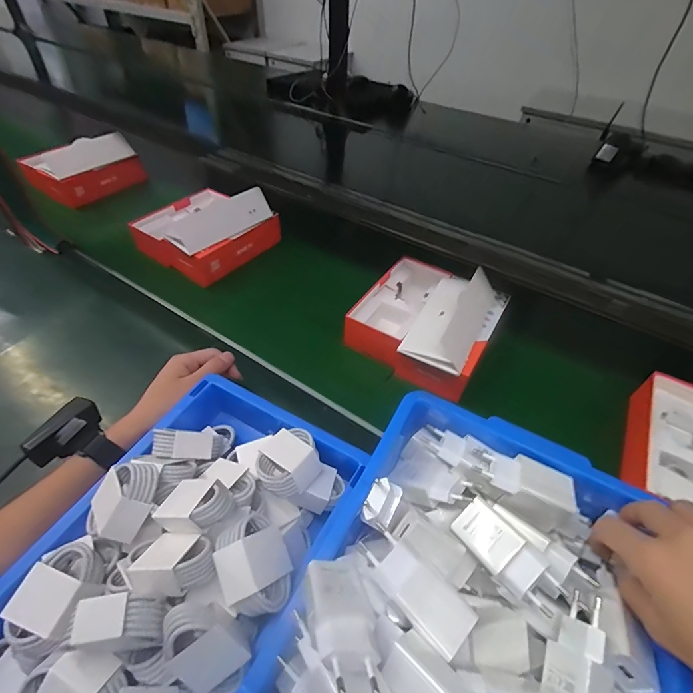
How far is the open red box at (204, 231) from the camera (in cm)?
67.2
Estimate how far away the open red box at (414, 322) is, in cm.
54.1
